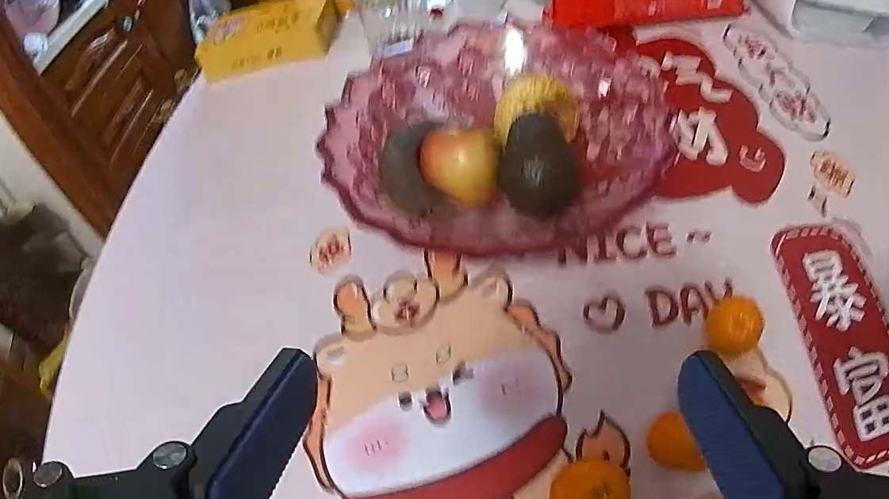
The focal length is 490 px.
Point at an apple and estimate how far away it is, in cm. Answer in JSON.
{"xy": [460, 162], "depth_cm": 34.0}
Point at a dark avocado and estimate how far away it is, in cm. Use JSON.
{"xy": [539, 170], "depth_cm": 32.6}
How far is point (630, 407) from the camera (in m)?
0.285
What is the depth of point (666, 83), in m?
0.482
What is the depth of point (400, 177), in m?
0.343
